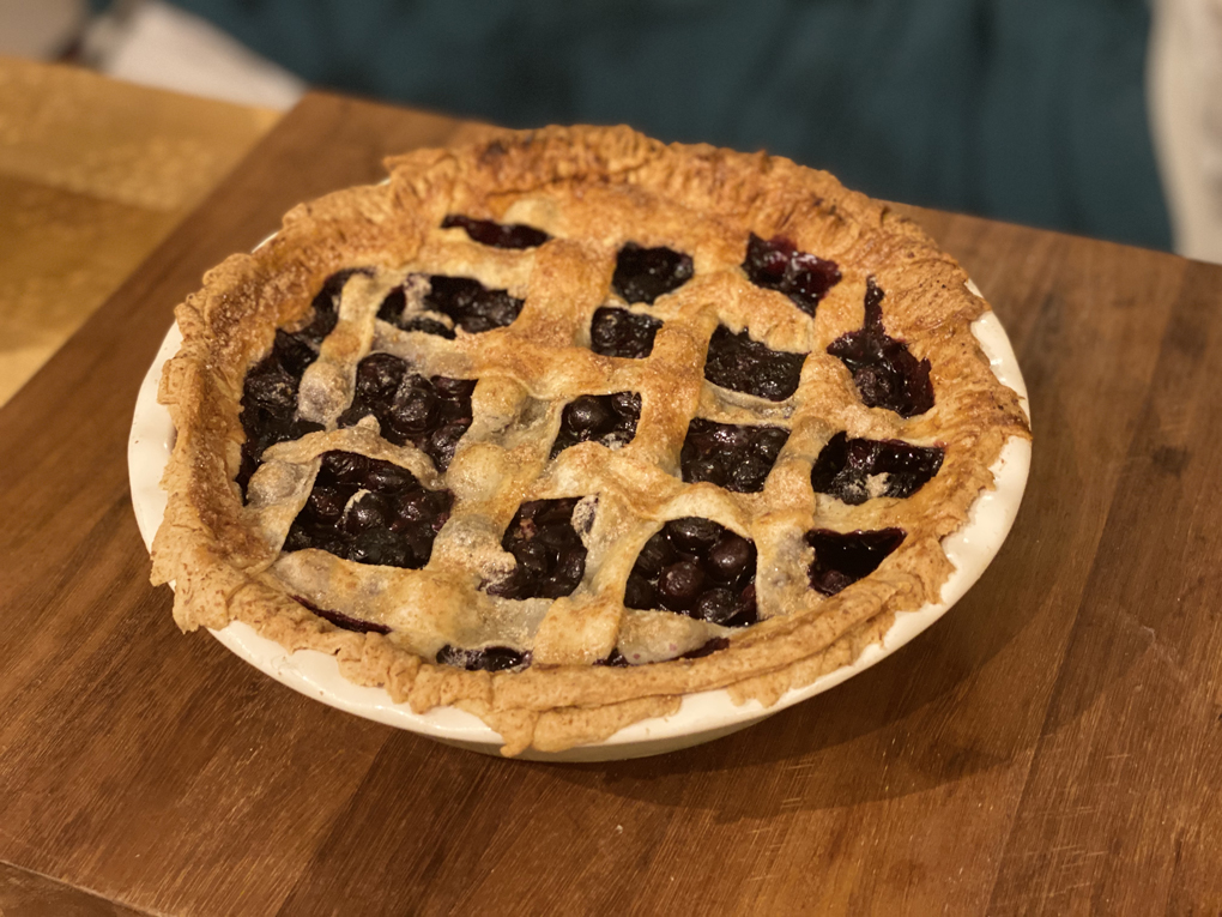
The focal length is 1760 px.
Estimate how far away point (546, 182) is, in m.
0.65
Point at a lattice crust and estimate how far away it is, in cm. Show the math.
Position in the image: (532, 410)
Edges: (165, 477), (1009, 391)
Size in pixels = sqrt((1009 - 165)^2 + (477 - 391)^2) = 848 px
Actual size: about 26.6 cm
Distance = focal length * actual size / size in pixels = 1760 * 26.6 / 848 = 55.2 cm
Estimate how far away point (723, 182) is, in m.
0.64
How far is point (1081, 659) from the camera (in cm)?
55.2
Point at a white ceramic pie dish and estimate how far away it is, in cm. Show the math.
Position in the image: (640, 735)
Edges: (145, 540), (982, 569)
Size in pixels = sqrt((982 - 145)^2 + (569 - 540)^2) = 838 px
Actual size: about 23.5 cm
Distance = focal length * actual size / size in pixels = 1760 * 23.5 / 838 = 49.4 cm
